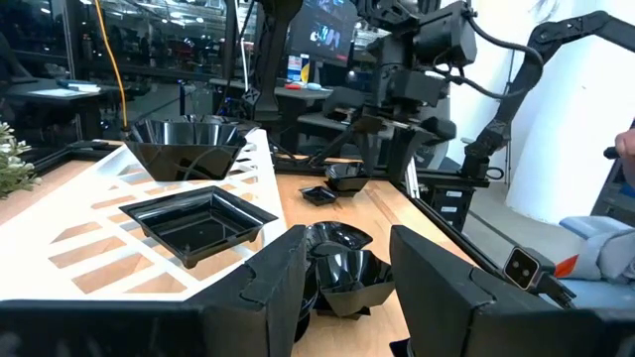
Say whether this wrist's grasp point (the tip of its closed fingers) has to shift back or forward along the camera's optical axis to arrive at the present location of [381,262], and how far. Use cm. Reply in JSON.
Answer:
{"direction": "forward", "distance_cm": 24.0}

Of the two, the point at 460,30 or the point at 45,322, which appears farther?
the point at 460,30

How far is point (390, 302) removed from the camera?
362 mm

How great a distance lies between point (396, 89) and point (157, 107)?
3.703 meters

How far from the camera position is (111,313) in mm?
35

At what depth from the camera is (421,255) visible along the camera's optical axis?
0.266ft

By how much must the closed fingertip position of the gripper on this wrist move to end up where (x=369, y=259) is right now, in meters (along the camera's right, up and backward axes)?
(0.043, -0.064, -0.236)

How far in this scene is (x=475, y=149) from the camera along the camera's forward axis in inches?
33.00

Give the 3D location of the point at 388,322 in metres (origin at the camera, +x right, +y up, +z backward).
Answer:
(0.071, -0.146, -0.332)

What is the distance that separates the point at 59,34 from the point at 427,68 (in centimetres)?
395.3

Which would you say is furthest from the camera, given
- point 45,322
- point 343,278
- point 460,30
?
point 460,30

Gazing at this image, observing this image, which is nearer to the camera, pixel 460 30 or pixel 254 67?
pixel 460 30

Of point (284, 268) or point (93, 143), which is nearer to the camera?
point (284, 268)

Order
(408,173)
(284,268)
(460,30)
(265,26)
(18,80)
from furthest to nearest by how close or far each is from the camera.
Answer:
(18,80) → (408,173) → (265,26) → (460,30) → (284,268)

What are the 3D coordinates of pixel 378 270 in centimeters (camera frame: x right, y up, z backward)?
(6.2, -9.3, -33.9)

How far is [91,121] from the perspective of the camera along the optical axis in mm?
2191

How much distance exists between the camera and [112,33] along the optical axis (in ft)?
10.768

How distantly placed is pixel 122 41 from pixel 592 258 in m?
4.085

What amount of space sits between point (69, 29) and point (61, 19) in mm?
122

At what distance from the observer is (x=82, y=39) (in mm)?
3186

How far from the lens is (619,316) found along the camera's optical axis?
0.034m

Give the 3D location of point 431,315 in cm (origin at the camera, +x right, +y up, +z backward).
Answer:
(2.6, -3.2, -7.5)

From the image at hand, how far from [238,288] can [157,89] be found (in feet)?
13.068

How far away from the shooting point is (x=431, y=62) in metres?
0.437

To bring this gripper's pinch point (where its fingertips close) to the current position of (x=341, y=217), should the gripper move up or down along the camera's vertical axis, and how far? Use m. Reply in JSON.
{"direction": "down", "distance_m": 0.046}

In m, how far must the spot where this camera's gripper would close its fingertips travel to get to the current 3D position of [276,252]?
0.036

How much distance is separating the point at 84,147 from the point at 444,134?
0.732m
